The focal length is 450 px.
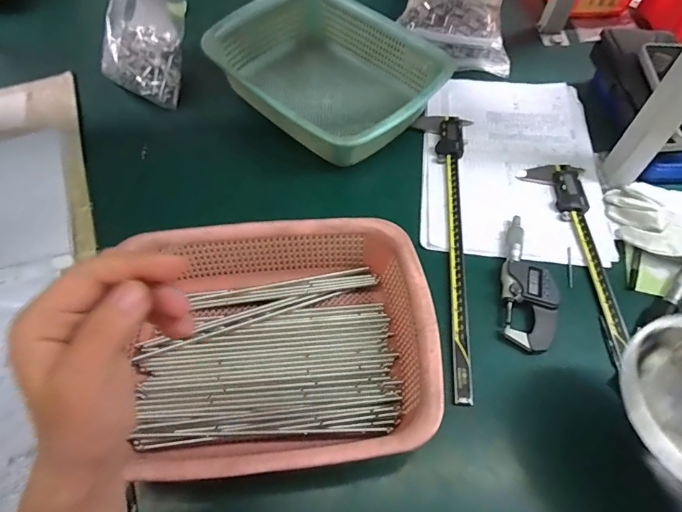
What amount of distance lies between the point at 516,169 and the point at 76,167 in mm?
538

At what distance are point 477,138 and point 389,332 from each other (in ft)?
0.99

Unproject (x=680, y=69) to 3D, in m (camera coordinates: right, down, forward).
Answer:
(0.323, -0.177, 0.424)

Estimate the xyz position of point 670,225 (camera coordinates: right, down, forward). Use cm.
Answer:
(35.2, -3.2, 47.7)

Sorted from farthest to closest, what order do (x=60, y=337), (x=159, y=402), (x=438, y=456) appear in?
(x=438, y=456) > (x=159, y=402) > (x=60, y=337)

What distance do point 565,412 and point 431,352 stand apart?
155 mm

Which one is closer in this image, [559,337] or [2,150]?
[559,337]

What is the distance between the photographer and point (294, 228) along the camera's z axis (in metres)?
0.44

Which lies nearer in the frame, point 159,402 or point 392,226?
point 159,402

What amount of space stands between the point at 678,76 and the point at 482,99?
24.8 centimetres

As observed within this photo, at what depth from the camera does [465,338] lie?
0.45 m

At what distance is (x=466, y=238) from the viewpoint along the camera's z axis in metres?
0.51

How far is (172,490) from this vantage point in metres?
0.39

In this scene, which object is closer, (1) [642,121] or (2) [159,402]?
(2) [159,402]

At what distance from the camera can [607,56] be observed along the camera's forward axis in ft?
1.92

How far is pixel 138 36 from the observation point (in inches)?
23.63

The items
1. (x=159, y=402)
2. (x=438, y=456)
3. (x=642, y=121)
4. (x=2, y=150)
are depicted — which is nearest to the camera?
(x=159, y=402)

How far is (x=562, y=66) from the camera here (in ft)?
2.33

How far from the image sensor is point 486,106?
2.065ft

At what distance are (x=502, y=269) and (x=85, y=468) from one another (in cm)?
40.8

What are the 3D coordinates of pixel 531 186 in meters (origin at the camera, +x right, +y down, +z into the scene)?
(0.236, -0.086, 0.553)

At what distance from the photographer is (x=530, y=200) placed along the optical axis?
0.54 m

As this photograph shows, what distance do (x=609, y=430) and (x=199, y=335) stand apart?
1.249 feet
